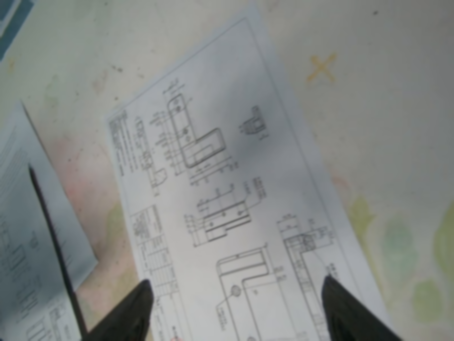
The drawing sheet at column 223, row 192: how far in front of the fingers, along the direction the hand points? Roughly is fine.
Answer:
~9 cm
